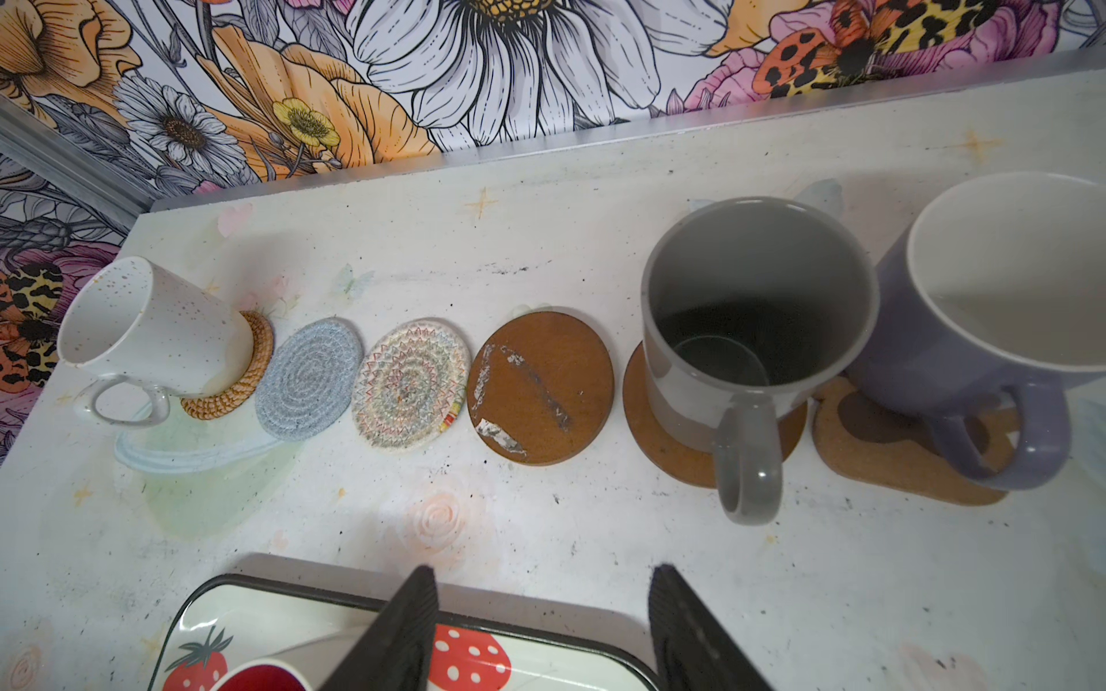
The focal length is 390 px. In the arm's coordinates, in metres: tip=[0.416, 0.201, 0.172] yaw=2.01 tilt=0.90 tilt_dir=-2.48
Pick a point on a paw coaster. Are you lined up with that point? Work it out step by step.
Paw coaster: at (886, 473)
Where the gripper would land if lowered straight down: (609, 557)
Gap right in the picture ≈ 0.157 m
Gap up in the picture ≈ 0.040 m
Picture right, in the arm's axes = (cos(yaw), sin(yaw)) = (cos(2.01), sin(2.01)) = (-0.425, 0.905)
Picture up, in the arm's axes = (-sin(yaw), cos(yaw)) = (-0.905, -0.425)
Move = gap right × picture right + gap up × picture up = 0.157 × (-0.425, 0.905) + 0.040 × (-0.905, -0.425) = (-0.103, 0.125) m
Goal = tip + move = (0.416, 0.201) + (-0.103, 0.125) = (0.313, 0.326) m
Distance to move = √((-0.103)² + 0.125²) = 0.162 m
Lined up (within 0.02 m)? 0.162 ≥ 0.02, so no
